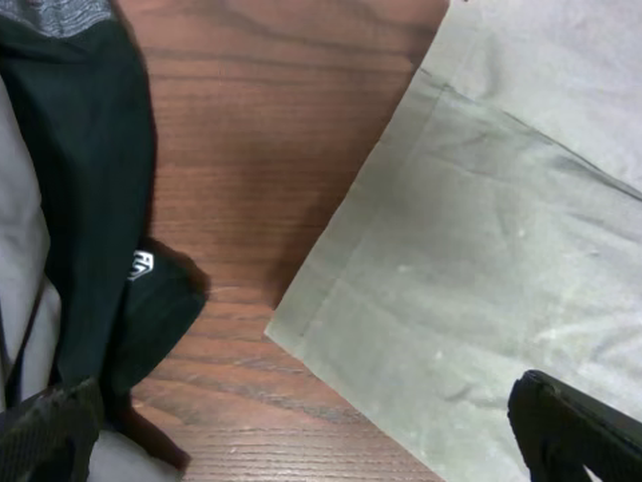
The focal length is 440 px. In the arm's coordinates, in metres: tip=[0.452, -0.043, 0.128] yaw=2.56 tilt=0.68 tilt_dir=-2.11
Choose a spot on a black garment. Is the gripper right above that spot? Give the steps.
Black garment: pixel (76, 82)
Where the gripper would land: (314, 363)
Offset right in the image ≈ -0.131 m
Offset up in the image ≈ 0.148 m
Image right, in the arm's axes = (cos(yaw), sin(yaw)) = (cos(2.56), sin(2.56)) = (-0.836, 0.549)
Image up, in the arm's axes = (-sin(yaw), cos(yaw)) = (-0.549, -0.836)
Move = offset right × image right + offset up × image up = -0.131 × (-0.836, 0.549) + 0.148 × (-0.549, -0.836) = (0.028, -0.196) m
Goal = tip + move = (0.452, -0.043) + (0.028, -0.196) = (0.480, -0.239) m
Distance to move = √(0.028² + (-0.196)²) = 0.198 m
Lined up (within 0.02 m)? 0.198 ≥ 0.02, so no
